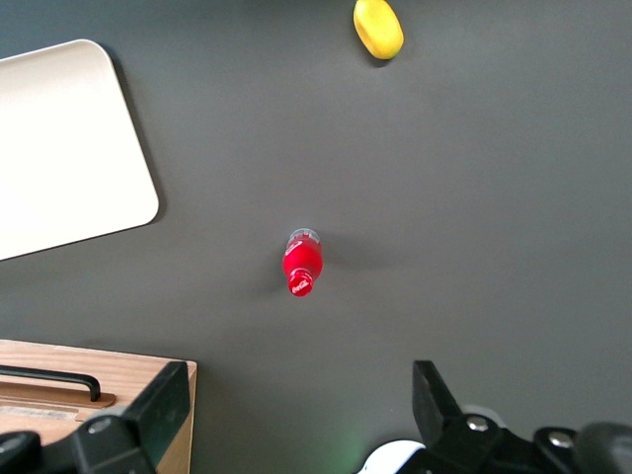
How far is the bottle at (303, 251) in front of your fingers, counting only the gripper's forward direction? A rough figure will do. ~0.33 m
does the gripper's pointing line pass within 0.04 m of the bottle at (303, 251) yes
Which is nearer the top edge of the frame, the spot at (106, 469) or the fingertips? the fingertips
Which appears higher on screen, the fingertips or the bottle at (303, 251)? the bottle at (303, 251)
